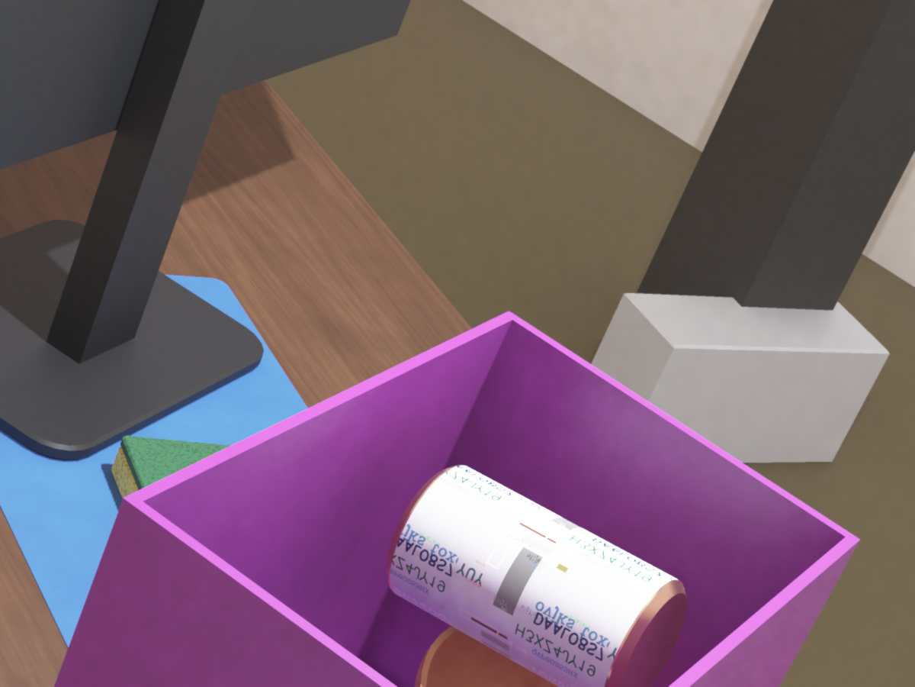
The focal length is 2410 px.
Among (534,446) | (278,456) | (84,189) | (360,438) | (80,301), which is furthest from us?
(84,189)

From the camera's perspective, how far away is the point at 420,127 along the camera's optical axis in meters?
4.199

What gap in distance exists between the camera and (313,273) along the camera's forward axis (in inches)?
63.16

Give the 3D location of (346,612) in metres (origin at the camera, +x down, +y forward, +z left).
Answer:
(0.132, 1.187, 0.055)

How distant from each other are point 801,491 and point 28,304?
7.564 ft

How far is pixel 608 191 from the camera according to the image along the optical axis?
4.266m

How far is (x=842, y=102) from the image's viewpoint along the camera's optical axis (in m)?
3.378

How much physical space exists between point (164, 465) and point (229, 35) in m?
0.238

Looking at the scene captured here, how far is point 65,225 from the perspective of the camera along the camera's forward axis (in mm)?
1514

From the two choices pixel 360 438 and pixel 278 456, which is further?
pixel 360 438

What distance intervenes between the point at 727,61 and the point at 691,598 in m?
3.460

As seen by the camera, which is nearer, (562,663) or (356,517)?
(562,663)

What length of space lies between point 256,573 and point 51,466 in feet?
0.936

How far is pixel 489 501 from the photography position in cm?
106.5

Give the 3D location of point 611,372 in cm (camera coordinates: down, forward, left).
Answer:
(4.2, 345.3, -22.1)

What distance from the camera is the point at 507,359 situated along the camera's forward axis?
115.9cm

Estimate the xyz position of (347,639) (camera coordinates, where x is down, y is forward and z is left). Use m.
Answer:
(0.148, 1.211, 0.055)

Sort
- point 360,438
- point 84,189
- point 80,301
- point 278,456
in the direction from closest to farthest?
point 278,456 → point 360,438 → point 80,301 → point 84,189

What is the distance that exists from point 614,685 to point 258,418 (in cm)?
44.8

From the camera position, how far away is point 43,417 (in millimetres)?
1324

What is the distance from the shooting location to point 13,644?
1.168 meters

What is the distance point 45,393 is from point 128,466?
7.8 cm
